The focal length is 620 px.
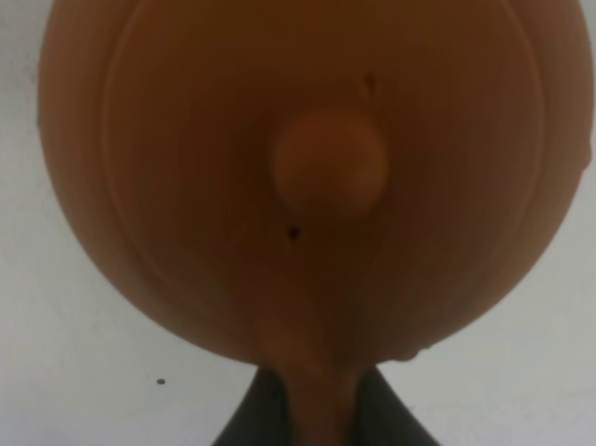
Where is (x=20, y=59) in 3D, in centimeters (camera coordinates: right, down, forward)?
(-6.5, -3.8, 14.7)

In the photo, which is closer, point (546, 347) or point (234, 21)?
point (234, 21)

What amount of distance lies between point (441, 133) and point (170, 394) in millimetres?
118

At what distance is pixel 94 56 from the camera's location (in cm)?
13.0

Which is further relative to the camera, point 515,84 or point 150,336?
point 150,336

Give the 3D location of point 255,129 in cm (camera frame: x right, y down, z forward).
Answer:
(-0.9, -2.0, 13.5)

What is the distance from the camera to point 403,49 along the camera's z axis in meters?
0.129

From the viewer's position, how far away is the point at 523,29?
5.09 inches

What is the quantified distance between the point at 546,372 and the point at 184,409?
4.34 inches

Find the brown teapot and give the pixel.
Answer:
[313, 171]

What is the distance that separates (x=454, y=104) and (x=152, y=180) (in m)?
0.067

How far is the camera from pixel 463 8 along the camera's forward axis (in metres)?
0.125

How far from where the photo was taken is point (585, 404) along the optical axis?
7.37 inches

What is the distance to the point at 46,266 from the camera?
0.575ft

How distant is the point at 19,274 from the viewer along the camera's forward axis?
17.7cm

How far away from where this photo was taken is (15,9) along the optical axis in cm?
14.2

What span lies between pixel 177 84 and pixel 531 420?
0.476 feet
